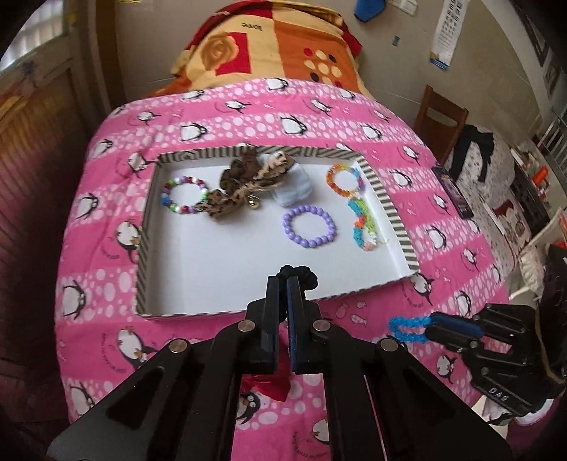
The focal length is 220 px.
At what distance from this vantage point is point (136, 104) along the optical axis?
35.0 cm

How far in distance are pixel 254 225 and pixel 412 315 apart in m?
0.247

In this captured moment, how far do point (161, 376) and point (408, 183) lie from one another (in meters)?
0.477

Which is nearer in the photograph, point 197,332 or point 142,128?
point 197,332

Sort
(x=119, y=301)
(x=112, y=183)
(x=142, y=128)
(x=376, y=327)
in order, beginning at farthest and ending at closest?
1. (x=142, y=128)
2. (x=112, y=183)
3. (x=376, y=327)
4. (x=119, y=301)

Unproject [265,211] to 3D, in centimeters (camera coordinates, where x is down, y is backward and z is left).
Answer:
(-2.8, -28.7, 2.0)

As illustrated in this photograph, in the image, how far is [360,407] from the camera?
4.2 centimetres

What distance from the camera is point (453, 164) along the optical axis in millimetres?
1049

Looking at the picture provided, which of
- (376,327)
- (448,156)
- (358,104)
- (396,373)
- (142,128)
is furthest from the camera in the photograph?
(448,156)

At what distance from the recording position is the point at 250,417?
15.9 centimetres

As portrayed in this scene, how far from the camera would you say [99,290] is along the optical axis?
0.186 meters

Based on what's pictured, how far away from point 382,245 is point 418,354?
0.166 meters

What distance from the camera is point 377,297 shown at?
0.822ft

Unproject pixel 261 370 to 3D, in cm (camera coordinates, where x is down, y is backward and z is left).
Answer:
(5.0, -6.7, 0.7)

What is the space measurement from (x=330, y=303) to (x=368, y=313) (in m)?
0.053

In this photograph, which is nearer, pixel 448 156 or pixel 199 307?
pixel 199 307

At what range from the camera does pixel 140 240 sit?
199 millimetres

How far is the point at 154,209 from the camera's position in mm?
245

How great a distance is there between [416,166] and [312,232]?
34.9cm

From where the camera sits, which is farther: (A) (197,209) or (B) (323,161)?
(B) (323,161)

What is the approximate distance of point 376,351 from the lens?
6.7cm

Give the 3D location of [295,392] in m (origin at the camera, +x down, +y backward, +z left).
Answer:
(0.164, -0.180, -0.015)

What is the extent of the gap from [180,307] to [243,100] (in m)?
0.414
